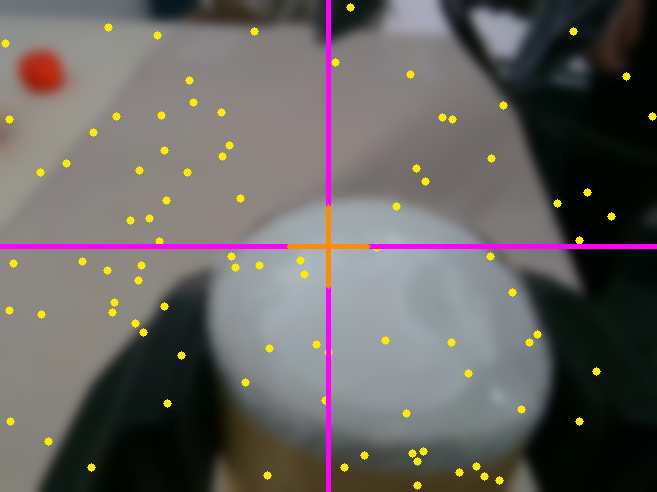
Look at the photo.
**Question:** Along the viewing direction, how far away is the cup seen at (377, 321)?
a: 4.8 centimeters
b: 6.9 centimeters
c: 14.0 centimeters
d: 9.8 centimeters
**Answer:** b

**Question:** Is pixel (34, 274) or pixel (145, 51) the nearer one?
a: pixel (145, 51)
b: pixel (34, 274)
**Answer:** b

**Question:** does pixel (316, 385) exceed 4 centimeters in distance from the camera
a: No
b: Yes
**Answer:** b

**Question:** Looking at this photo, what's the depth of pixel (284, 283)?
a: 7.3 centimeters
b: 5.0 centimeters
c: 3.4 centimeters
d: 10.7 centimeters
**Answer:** a

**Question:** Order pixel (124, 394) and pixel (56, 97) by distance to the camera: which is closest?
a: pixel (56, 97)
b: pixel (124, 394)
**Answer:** b

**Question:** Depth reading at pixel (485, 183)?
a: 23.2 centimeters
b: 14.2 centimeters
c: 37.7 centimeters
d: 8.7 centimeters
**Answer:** c

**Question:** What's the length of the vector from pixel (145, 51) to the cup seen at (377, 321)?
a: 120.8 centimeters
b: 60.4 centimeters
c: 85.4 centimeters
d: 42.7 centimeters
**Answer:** b

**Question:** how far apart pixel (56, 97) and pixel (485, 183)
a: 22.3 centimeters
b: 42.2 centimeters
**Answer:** b

